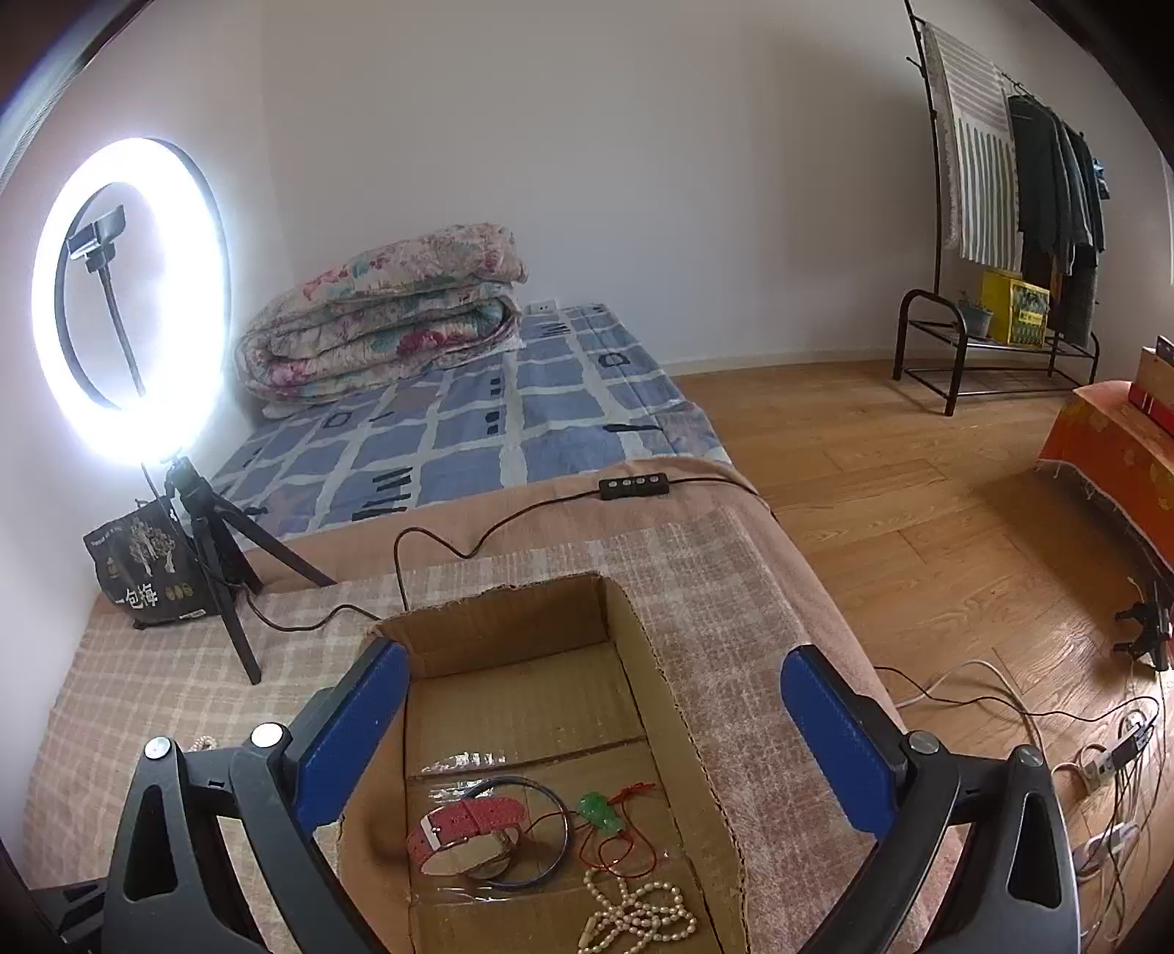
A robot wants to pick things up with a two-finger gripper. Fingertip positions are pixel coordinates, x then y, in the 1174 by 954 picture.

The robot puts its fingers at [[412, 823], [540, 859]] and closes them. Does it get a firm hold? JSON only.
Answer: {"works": true}

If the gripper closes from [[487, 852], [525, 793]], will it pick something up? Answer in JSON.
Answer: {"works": false, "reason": "finger_hits_object"}

